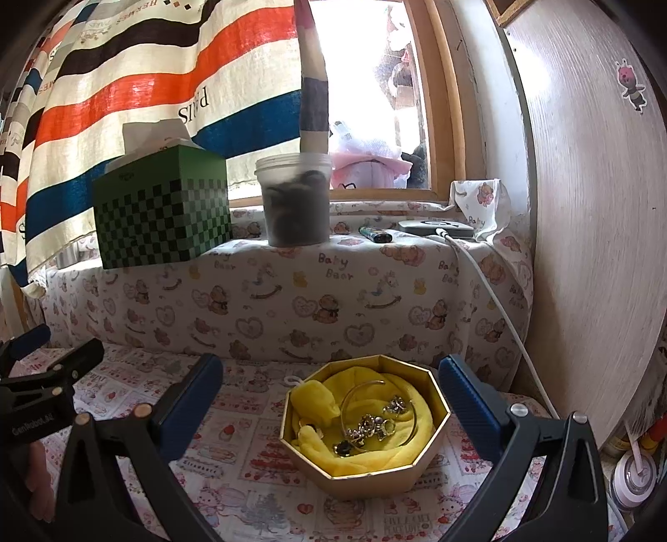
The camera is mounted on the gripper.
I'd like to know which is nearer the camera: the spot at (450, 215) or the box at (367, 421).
The box at (367, 421)
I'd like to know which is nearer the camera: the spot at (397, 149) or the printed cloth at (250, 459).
The printed cloth at (250, 459)
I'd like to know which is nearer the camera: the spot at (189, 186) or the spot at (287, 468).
The spot at (287, 468)
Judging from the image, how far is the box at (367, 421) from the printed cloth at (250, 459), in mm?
101 mm
